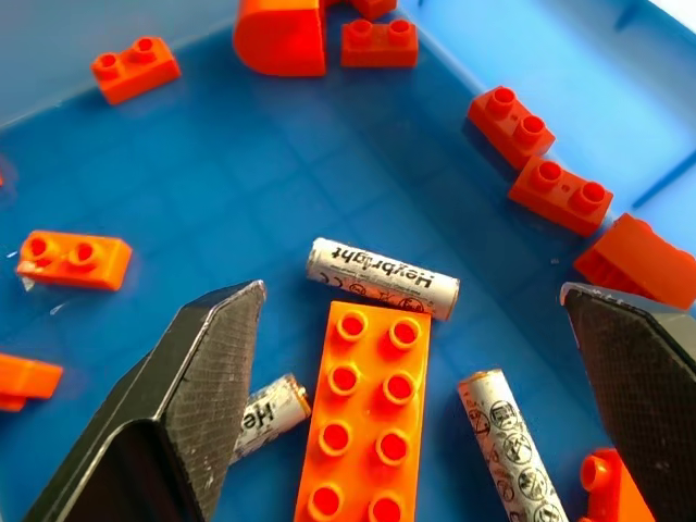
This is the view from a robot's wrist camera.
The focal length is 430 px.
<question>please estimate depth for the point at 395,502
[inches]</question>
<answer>4.4 in.</answer>
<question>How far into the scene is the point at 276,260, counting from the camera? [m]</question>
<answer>0.153 m.</answer>
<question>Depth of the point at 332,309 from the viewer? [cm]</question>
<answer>13.3 cm.</answer>
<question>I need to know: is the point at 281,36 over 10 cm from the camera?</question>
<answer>Yes.</answer>
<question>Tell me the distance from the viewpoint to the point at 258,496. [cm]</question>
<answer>12.4 cm.</answer>
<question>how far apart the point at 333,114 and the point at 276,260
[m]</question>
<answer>0.069 m.</answer>
